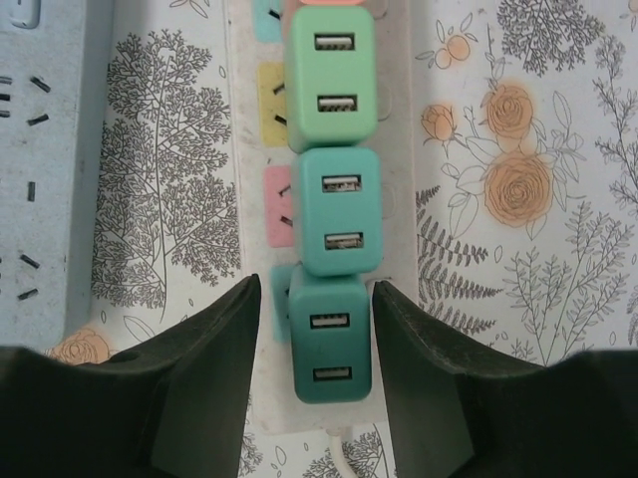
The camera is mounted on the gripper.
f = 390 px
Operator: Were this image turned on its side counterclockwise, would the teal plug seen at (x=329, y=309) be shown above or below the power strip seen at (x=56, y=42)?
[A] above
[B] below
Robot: [A]
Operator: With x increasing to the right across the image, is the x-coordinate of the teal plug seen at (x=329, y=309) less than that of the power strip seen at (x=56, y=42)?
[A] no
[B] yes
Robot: [A]
